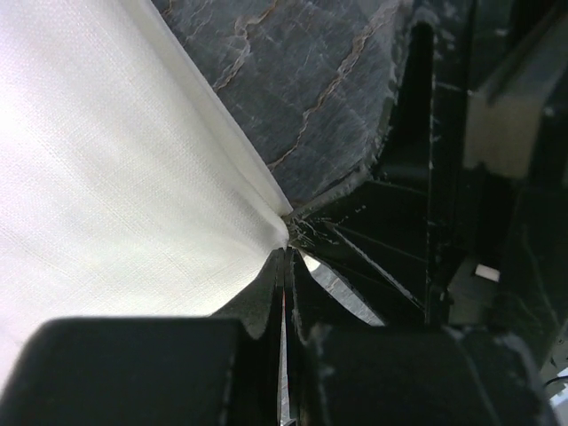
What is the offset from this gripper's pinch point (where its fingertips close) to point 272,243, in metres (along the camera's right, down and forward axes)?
(-0.006, -0.005, 0.013)

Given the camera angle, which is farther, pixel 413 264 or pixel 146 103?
pixel 146 103

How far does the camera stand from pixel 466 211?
0.066 meters

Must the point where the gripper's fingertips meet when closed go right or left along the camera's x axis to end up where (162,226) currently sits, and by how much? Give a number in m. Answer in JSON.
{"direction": "left", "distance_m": 0.054}

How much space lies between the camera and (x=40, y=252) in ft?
0.489

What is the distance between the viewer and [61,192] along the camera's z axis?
14.1 centimetres

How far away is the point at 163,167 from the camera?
0.143 metres

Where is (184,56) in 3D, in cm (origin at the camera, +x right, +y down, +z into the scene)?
(-4.1, -6.2, 13.5)

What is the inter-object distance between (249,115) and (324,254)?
0.218ft

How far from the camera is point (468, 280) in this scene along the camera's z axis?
0.242ft

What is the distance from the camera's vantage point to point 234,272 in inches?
6.53

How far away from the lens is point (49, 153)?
13.5 cm

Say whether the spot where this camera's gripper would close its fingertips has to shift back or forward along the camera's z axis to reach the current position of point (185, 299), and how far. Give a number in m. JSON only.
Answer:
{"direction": "forward", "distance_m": 0.019}

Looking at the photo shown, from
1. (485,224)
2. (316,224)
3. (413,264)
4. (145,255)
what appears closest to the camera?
(485,224)

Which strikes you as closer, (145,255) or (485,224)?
(485,224)

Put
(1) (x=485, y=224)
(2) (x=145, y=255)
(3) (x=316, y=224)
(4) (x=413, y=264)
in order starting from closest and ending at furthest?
1. (1) (x=485, y=224)
2. (4) (x=413, y=264)
3. (3) (x=316, y=224)
4. (2) (x=145, y=255)

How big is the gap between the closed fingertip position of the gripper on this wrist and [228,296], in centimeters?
4.2

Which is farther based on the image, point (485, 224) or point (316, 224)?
point (316, 224)

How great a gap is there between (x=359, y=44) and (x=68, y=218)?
0.143 m

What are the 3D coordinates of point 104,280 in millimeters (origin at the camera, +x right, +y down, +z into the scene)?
(-85, 30, 159)

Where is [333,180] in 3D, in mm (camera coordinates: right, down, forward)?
(21, -16, 165)

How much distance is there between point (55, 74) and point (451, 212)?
0.457 ft

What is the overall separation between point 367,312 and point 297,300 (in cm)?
12.1

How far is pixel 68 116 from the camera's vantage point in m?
0.131

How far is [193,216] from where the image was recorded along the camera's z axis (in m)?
0.154

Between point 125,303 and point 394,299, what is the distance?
4.87 inches
